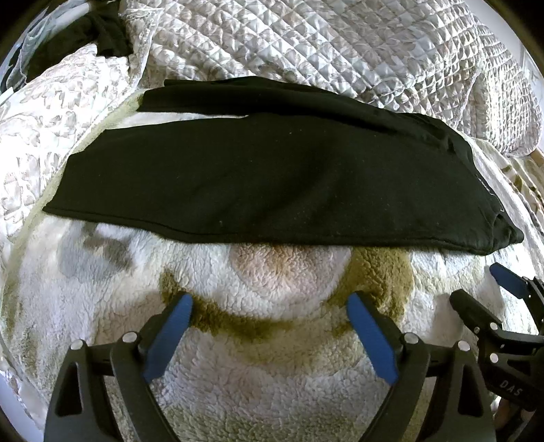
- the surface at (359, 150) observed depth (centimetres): 19.8
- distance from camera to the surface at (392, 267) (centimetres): 11.8
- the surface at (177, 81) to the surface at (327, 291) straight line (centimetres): 41.8
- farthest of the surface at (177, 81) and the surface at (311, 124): surface at (177, 81)
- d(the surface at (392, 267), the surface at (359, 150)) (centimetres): 13.2
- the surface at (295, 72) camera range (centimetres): 33.1
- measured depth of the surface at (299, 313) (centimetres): 10.4
